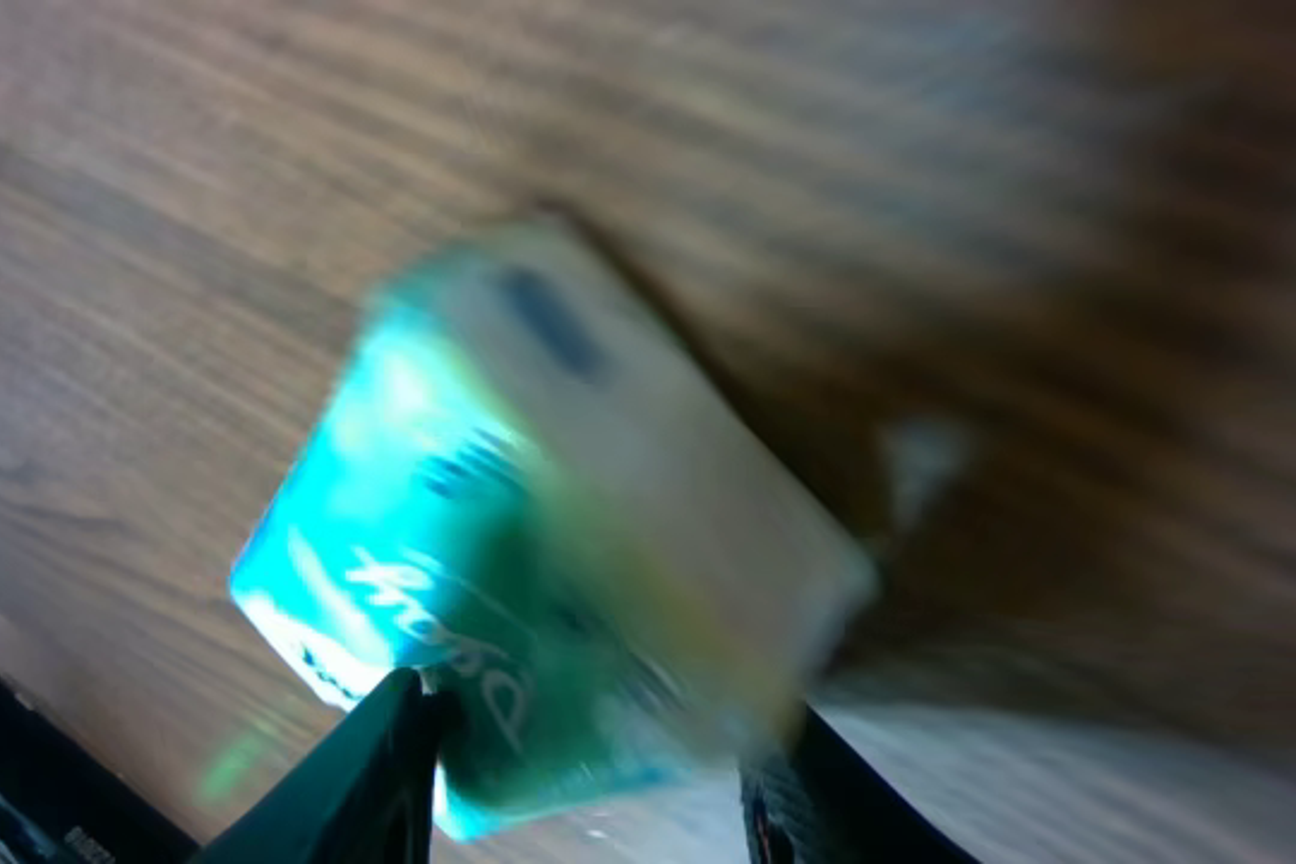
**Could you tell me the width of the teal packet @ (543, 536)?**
5.5cm.

